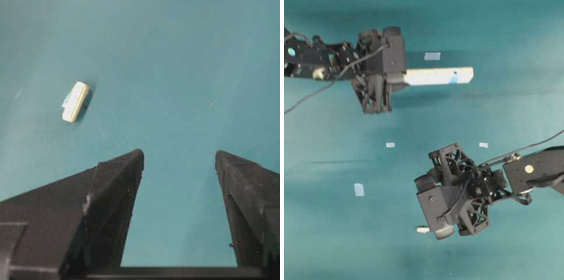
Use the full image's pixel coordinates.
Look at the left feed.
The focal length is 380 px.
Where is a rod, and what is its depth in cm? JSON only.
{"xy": [75, 101], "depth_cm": 21.9}
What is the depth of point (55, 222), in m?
0.082
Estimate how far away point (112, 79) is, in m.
0.229
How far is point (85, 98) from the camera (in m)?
0.226
